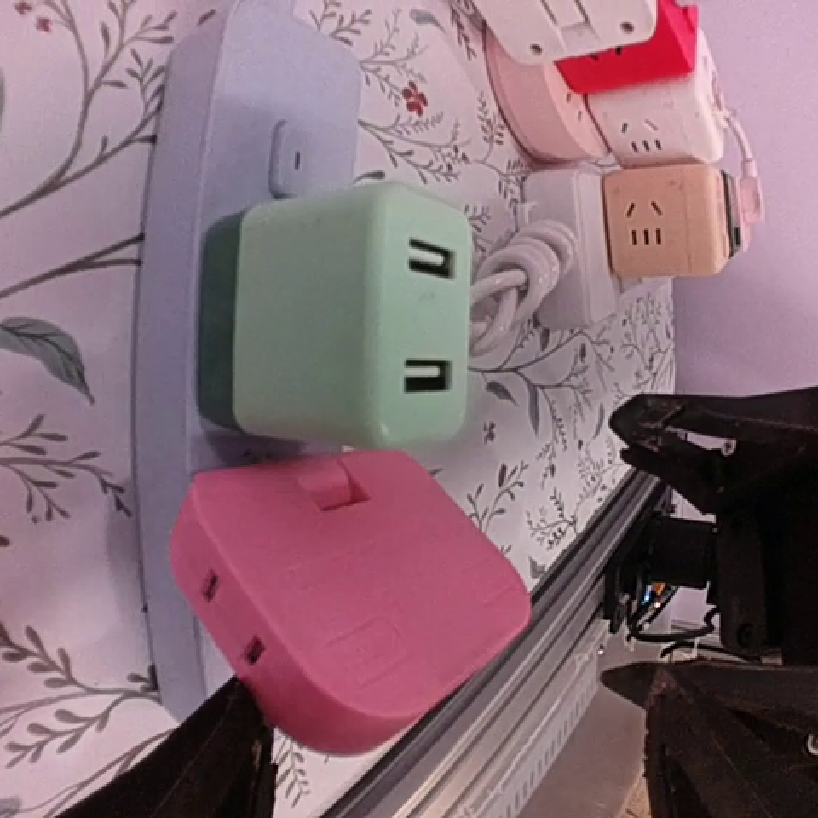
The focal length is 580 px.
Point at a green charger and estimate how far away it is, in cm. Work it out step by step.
Location: (334, 297)
Endpoints: (329, 442), (339, 194)
Size in the image = √((339 - 329)² + (442 - 194)²) = 248 px
Physical size ≈ 3.8 cm
Distance from the camera = focal length × physical size / size in the image = 580 × 3.8 / 248 = 8.9 cm
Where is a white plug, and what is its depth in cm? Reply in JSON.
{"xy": [535, 29], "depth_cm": 19.6}
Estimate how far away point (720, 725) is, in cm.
7.0
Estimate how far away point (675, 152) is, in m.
0.260
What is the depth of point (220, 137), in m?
0.101
